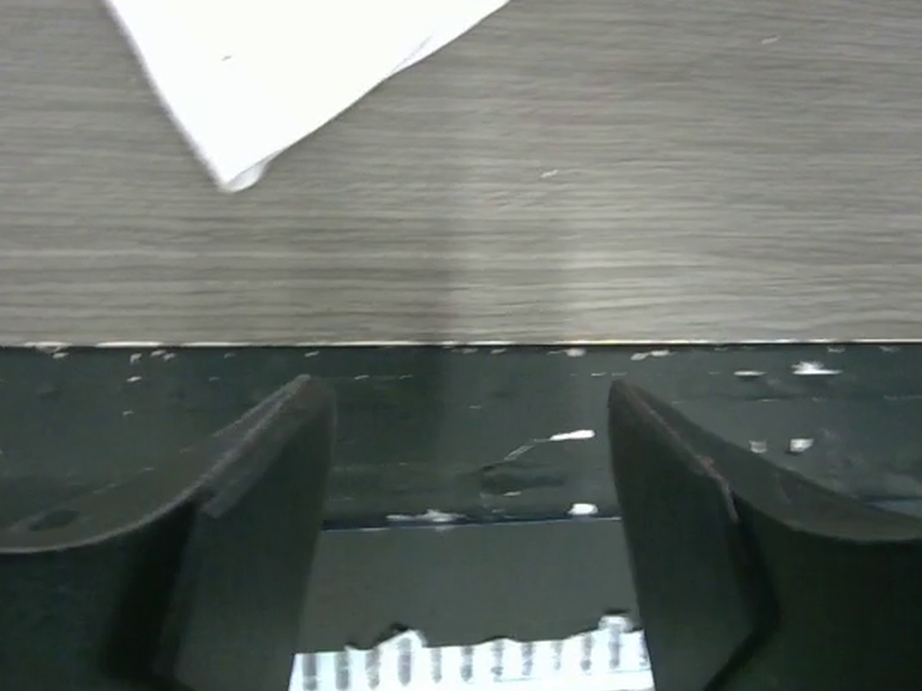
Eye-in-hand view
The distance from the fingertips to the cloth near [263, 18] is 0.14 meters.
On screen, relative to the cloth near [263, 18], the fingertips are lower.
